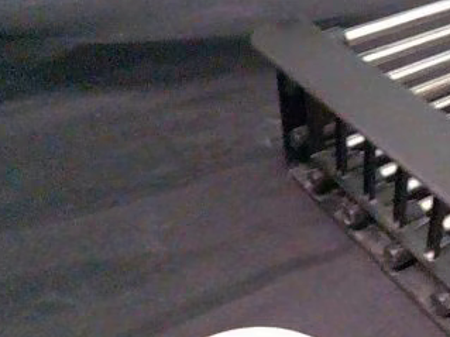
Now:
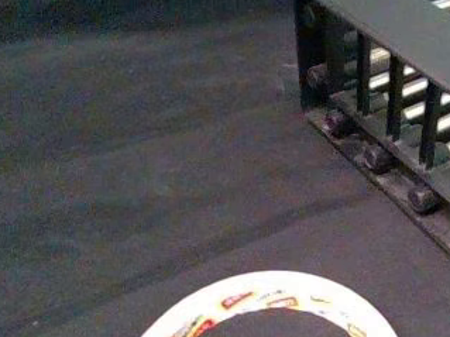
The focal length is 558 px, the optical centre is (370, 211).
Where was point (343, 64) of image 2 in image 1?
[323, 125]
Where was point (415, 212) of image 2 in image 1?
[389, 267]
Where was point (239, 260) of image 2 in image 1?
[225, 315]
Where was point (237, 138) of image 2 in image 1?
[225, 195]
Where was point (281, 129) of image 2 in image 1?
[266, 185]
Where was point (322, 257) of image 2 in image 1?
[303, 312]
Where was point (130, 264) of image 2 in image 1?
[123, 320]
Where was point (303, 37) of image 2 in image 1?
[286, 102]
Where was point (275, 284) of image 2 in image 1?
out of view
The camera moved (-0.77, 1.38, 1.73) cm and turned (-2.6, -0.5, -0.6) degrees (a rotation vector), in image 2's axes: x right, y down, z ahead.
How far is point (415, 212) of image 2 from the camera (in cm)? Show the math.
In image 1: (389, 267)
Lens distortion: small
Corrected for the turn = (389, 267) rotated by (2.6, 0.5, 0.6) degrees = (393, 242)
Disparity in y = 242 - 212 = 30 px
Pixels from centre = 242 - 211 = 31 px
Depth = (focal length × move down - pixels from centre × move ahead) / disparity = (558 × 1.38 - 31 × 1.73) / 30 = (770.04 - 53.63) / 30 = 716.41 / 30 = 23.9 cm
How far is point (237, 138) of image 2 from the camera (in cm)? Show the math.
In image 1: (225, 195)
Lens distortion: small
Corrected for the turn = (225, 195) rotated by (2.6, 0.5, 0.6) degrees = (230, 168)
Disparity in y = 168 - 138 = 30 px
Pixels from centre = 168 - 211 = -43 px
Depth = (focal length × move down - pixels from centre × move ahead) / disparity = (558 × 1.38 - (-43) × 1.73) / 30 = (770.04 - (-74.39)) / 30 = 844.43 / 30 = 28.1 cm
